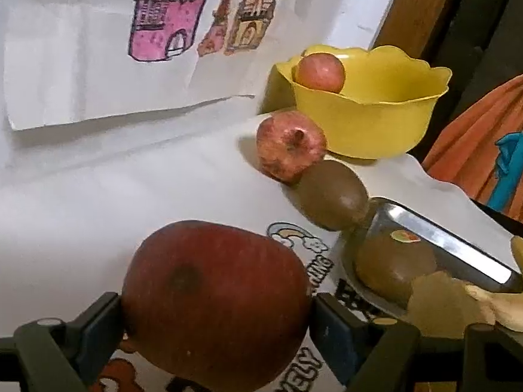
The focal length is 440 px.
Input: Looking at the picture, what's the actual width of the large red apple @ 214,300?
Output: My estimate is 5.8 cm.
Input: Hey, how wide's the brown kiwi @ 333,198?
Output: Somewhere near 6.1 cm.
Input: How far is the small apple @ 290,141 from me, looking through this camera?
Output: About 37.7 cm.
